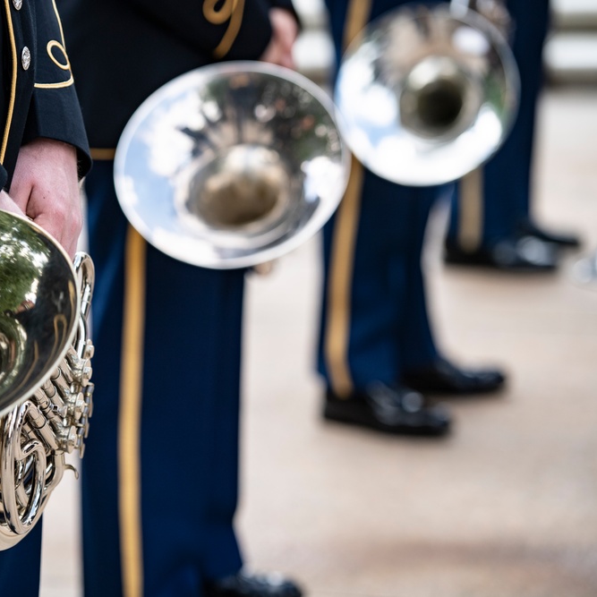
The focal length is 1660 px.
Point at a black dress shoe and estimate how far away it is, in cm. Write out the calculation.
Pixel: (388, 411)
Opposite edges: (324, 401), (450, 420)
Apparent size = √((450 - 324)² + (420 - 401)²) = 127 px
Physical size ≈ 24.2 cm
Depth = focal length × physical size / apparent size = 1660 × 24.2 / 127 = 316.3 cm
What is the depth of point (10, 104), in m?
1.64
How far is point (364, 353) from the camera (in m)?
3.22
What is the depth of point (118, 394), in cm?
225.2
